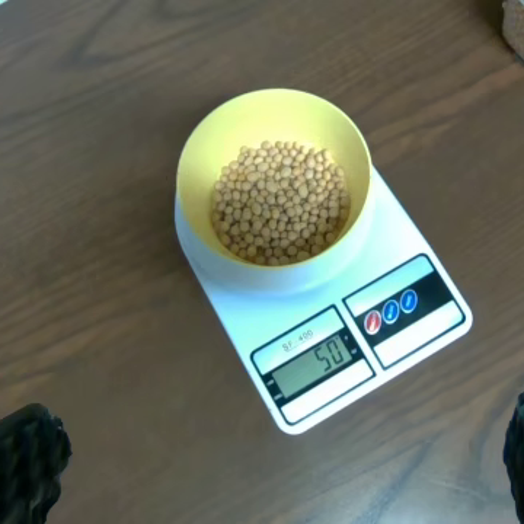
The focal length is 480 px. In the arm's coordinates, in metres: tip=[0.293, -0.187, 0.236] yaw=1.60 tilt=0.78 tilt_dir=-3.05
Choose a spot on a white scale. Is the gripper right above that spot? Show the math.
White scale: pixel (329, 339)
Going straight down, the gripper lands at: (305, 422)
Offset right in the picture ≈ 0.017 m
Offset up in the picture ≈ 0.055 m
Picture right, in the arm's axes = (cos(yaw), sin(yaw)) = (cos(1.60), sin(1.60)) = (-0.029, 1.000)
Picture up, in the arm's axes = (-sin(yaw), cos(yaw)) = (-1.000, -0.029)
Move = offset right · picture right + offset up · picture up = 0.017 · (-0.029, 1.000) + 0.055 · (-1.000, -0.029) = (-0.055, 0.015) m
Target = tip + move = (0.293, -0.187) + (-0.055, 0.015) = (0.238, -0.172) m
Length of the move = √((-0.055)² + 0.015²) = 0.057 m
Lined up (within 0.02 m)? 0.057 ≥ 0.02, so no
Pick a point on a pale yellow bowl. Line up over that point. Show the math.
Pale yellow bowl: pixel (271, 115)
Going straight down, the gripper lands at: (305, 422)
Offset right in the picture ≈ -0.021 m
Offset up in the picture ≈ 0.197 m
Picture right, in the arm's axes = (cos(yaw), sin(yaw)) = (cos(1.60), sin(1.60)) = (-0.029, 1.000)
Picture up, in the arm's axes = (-sin(yaw), cos(yaw)) = (-1.000, -0.029)
Move = offset right · picture right + offset up · picture up = -0.021 · (-0.029, 1.000) + 0.197 · (-1.000, -0.029) = (-0.196, -0.027) m
Target = tip + move = (0.293, -0.187) + (-0.196, -0.027) = (0.097, -0.214) m
Length of the move = √((-0.196)² + (-0.027)²) = 0.198 m
Lined up before the move (within 0.02 m)? 0.198 ≥ 0.02, so no
